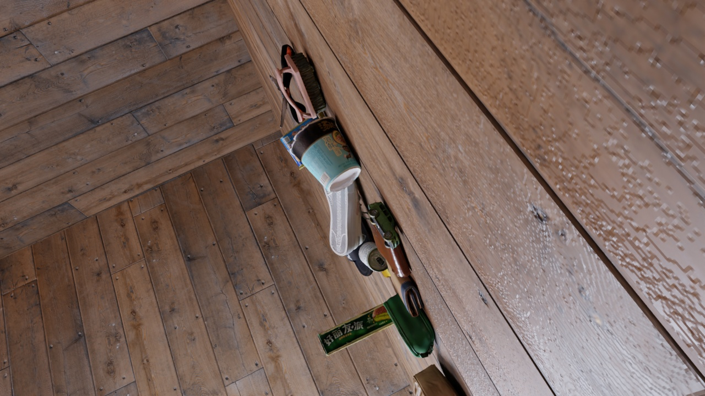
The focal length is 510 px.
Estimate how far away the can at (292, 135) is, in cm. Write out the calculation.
Edges: (314, 118), (299, 168)
Physical span ≈ 11.6 cm
Apparent span = √((314 - 299)² + (168 - 118)²) = 52 px
Distance = focal length × physical span / apparent span = 510 × 11.6 / 52 = 113.8 cm
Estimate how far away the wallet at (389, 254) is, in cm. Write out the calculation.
Edges: (370, 219), (406, 277)
Physical span ≈ 13.5 cm
Apparent span = √((406 - 370)² + (277 - 219)²) = 68 px
Distance = focal length × physical span / apparent span = 510 × 13.5 / 68 = 101.2 cm
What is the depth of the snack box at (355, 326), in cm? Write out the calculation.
Edges: (321, 346), (388, 313)
Physical span ≈ 19.6 cm
Apparent span = √((388 - 321)² + (346 - 313)²) = 75 px
Distance = focal length × physical span / apparent span = 510 × 19.6 / 75 = 133.3 cm
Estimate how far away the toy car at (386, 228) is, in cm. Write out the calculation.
Edges: (373, 203), (397, 246)
Physical span ≈ 8.8 cm
Apparent span = √((397 - 373)² + (246 - 203)²) = 49 px
Distance = focal length × physical span / apparent span = 510 × 8.8 / 49 = 91.6 cm
